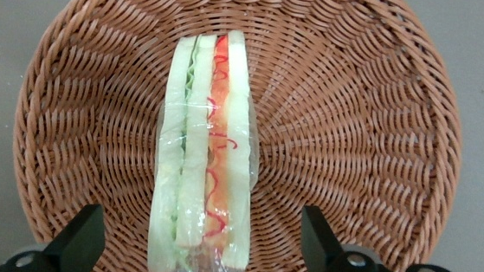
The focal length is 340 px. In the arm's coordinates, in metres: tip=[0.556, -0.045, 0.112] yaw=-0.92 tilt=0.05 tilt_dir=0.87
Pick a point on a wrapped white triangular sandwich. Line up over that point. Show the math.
Wrapped white triangular sandwich: at (203, 168)
Spot straight below the gripper: (205, 210)
Gap right in the picture ≈ -0.001 m
Gap up in the picture ≈ 0.018 m
Picture right, in the arm's axes = (cos(yaw), sin(yaw)) = (cos(-0.92), sin(-0.92)) = (0.606, -0.796)
Picture up, in the arm's axes = (-sin(yaw), cos(yaw)) = (0.796, 0.606)
Move = gap right × picture right + gap up × picture up = -0.001 × (0.606, -0.796) + 0.018 × (0.796, 0.606) = (0.014, 0.012) m
Goal = tip + move = (0.556, -0.045) + (0.014, 0.012) = (0.570, -0.033) m
Distance to move = √(0.014² + 0.012²) = 0.018 m
Lined up before the move (within 0.02 m)? 0.018 < 0.02, so yes
